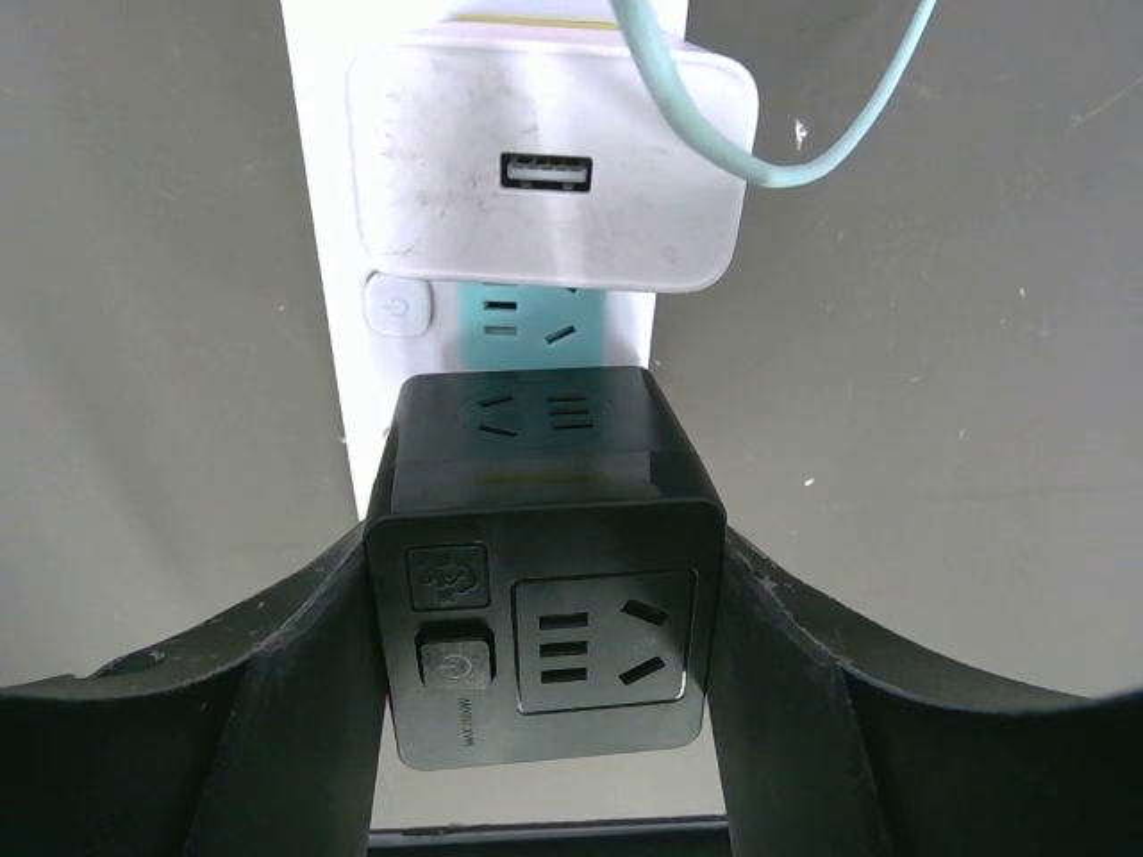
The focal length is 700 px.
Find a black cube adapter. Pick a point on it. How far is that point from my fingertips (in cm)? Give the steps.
Where the fingertips would meet: pixel (553, 529), depth ≈ 14.9 cm
Black cube adapter: pixel (545, 527), depth ≈ 11.1 cm
Forward = object depth - fingertip depth = 11.1 - 14.9 = -3.8 cm
Right of the fingertips ≈ 0.0 cm
Down from the fingertips ≈ -0.5 cm
Total distance = √(forward² + right² + down²) = √((-3.8)² + 0.0² + (-0.5)²) = 3.8 cm
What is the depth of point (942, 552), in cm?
24.0
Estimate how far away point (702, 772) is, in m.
0.31
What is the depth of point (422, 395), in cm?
14.5
